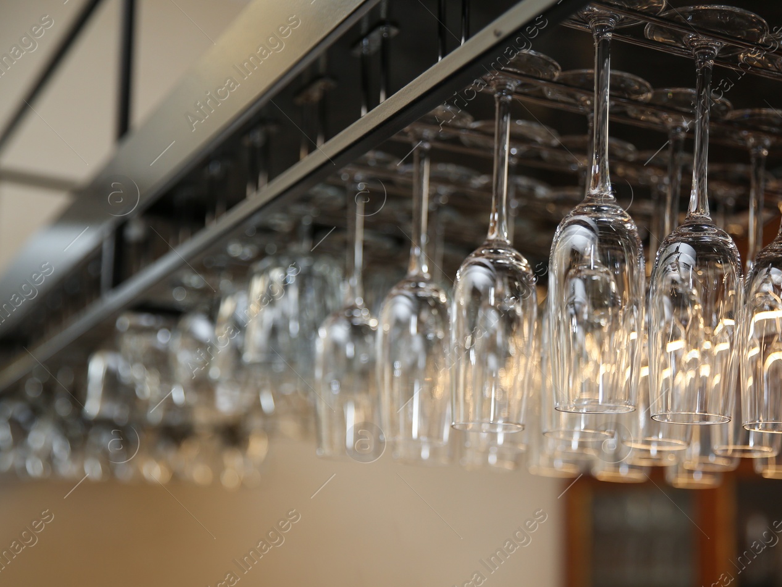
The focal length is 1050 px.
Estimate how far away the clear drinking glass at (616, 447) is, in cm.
101.9
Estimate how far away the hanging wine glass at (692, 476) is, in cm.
102.1
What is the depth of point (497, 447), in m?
0.999
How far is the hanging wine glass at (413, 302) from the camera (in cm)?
82.8
